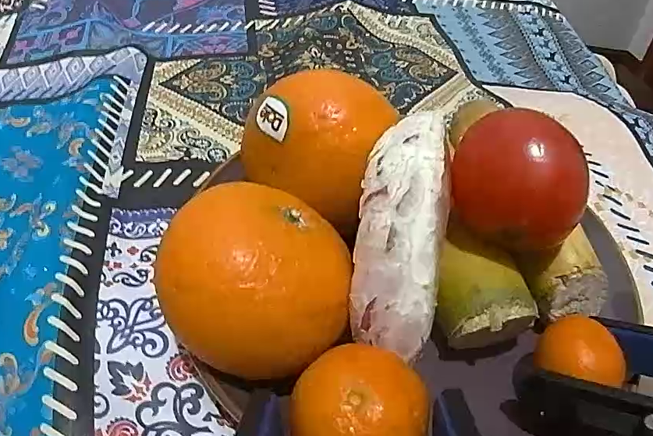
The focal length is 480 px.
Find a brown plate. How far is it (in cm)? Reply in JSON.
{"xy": [481, 371], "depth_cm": 17.3}
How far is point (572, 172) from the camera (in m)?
0.145
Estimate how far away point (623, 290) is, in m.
0.192
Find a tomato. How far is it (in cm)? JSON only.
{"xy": [520, 170], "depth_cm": 14.1}
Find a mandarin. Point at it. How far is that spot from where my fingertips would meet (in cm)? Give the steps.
Where the fingertips would meet: at (359, 406), depth ≈ 13.1 cm
Mandarin: at (251, 273), depth ≈ 12.5 cm
Forward = object depth − fingertip depth = 12.5 − 13.1 = -0.6 cm
Right of the fingertips ≈ -2.9 cm
Down from the fingertips ≈ -3.7 cm
Total distance = √(forward² + right² + down²) = √((-0.6)² + (-2.9)² + (-3.7)²) = 4.7 cm
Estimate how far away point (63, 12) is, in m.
0.276
